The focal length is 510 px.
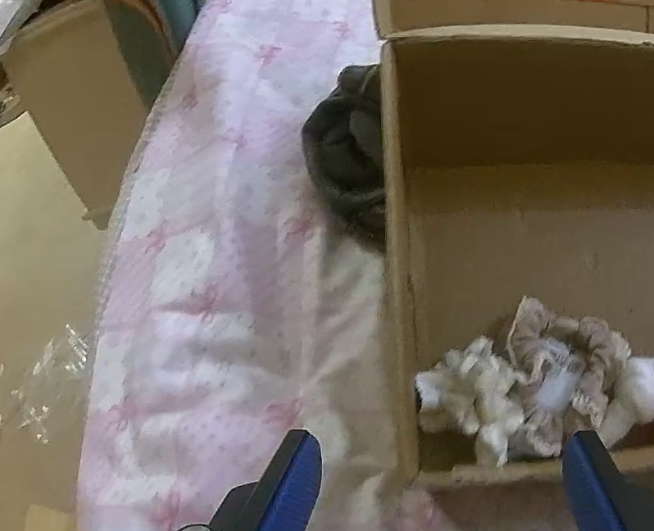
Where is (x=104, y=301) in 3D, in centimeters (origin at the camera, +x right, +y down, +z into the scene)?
(-16.8, 2.3, 35.1)

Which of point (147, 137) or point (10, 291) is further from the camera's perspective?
point (10, 291)

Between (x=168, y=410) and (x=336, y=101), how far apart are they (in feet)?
0.70

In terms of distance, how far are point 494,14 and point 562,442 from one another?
1.016 ft

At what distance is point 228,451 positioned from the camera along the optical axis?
0.23 meters

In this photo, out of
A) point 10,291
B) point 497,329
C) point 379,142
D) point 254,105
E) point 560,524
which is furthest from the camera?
point 10,291

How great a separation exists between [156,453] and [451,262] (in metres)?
0.19

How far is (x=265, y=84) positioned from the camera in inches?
16.27

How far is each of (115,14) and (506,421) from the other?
1.620 ft

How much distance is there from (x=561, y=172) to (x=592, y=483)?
0.24 meters

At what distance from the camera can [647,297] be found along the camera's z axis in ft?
0.77

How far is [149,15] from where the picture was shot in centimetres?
42.1

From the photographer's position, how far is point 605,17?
0.32 meters

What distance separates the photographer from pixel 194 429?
0.25 m

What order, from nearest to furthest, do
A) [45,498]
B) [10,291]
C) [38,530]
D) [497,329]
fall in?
[497,329] < [38,530] < [45,498] < [10,291]

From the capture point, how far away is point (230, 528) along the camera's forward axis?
0.08 m

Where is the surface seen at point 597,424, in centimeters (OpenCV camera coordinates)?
(11.8, 7.0, 19.2)

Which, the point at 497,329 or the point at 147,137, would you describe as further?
the point at 147,137

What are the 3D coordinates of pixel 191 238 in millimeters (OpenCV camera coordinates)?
(-92, -19, 332)

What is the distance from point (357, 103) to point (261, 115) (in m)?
0.11

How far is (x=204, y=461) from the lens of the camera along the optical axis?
23.3cm

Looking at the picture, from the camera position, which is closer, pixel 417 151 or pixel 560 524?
pixel 560 524

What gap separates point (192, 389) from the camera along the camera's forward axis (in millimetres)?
266
